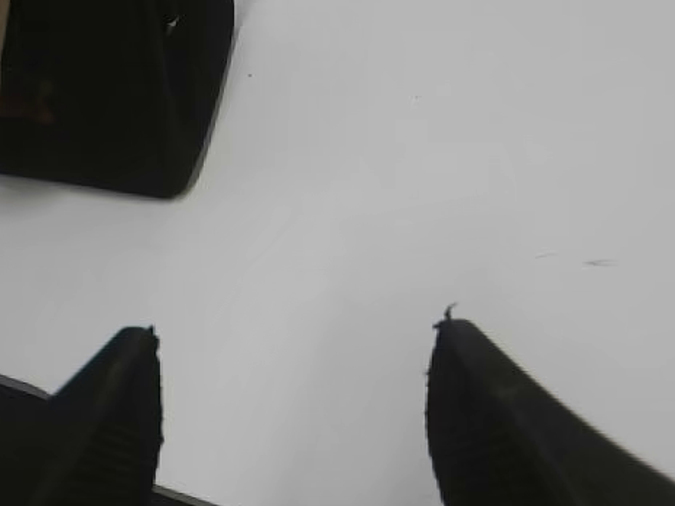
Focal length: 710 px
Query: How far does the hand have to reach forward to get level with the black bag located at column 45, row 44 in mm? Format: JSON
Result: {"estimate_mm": 230}
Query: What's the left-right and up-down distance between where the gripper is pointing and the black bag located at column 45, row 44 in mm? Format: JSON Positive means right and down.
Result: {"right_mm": -108, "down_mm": -17}
